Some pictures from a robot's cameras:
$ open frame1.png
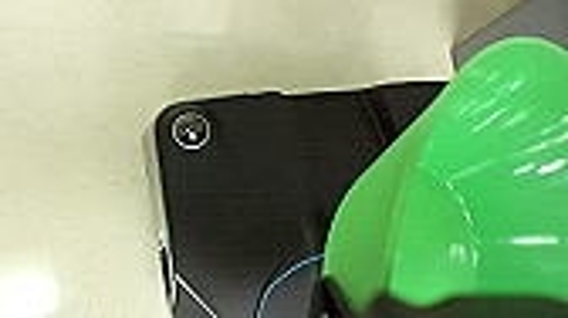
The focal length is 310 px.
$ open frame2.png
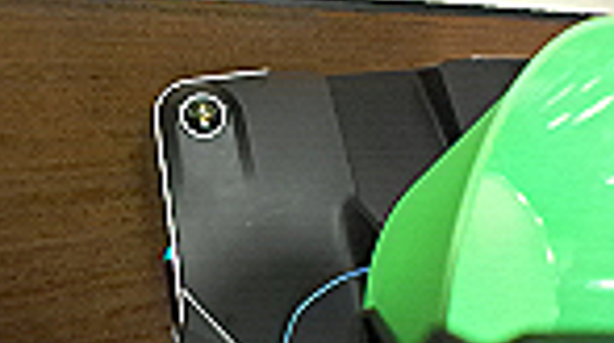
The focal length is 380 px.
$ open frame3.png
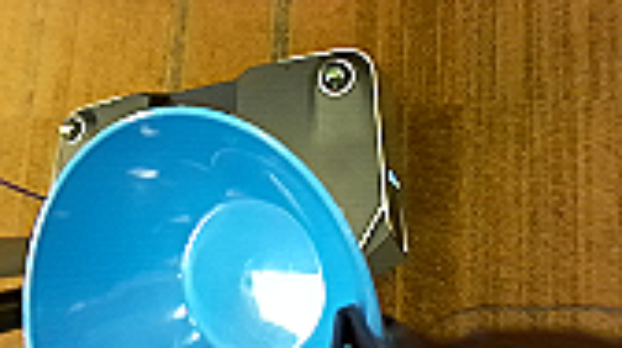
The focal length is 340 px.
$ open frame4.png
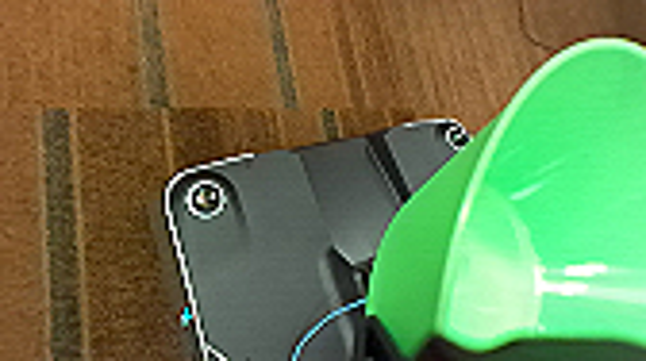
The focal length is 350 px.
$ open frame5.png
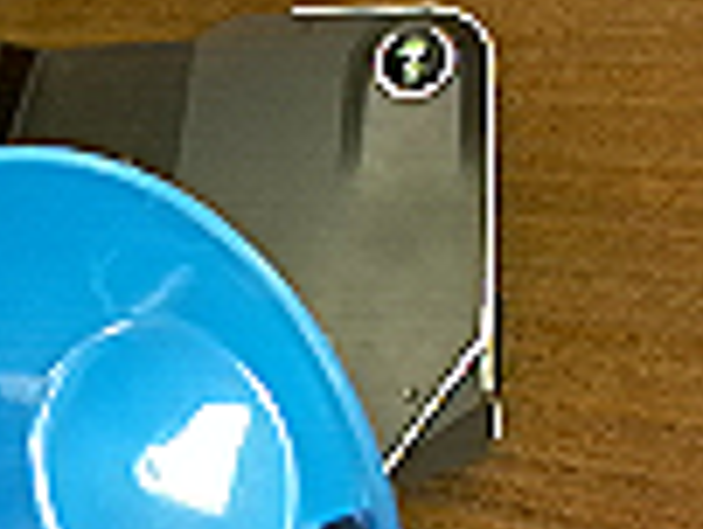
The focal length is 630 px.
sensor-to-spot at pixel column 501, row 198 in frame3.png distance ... 65.2 cm.
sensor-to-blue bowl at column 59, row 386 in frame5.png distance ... 17.9 cm.
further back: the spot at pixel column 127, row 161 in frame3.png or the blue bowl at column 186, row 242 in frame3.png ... The blue bowl at column 186, row 242 in frame3.png.
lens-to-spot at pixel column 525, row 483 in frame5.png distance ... 61.1 cm.
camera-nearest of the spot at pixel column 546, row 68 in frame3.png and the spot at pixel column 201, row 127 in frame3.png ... The spot at pixel column 201, row 127 in frame3.png.
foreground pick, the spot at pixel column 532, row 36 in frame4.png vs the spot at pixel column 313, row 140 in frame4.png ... The spot at pixel column 313, row 140 in frame4.png.
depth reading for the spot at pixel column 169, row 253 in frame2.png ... 42.4 cm.
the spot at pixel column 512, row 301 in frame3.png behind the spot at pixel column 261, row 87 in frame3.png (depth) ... 11.3 cm.
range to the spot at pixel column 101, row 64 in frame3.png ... 104.3 cm.
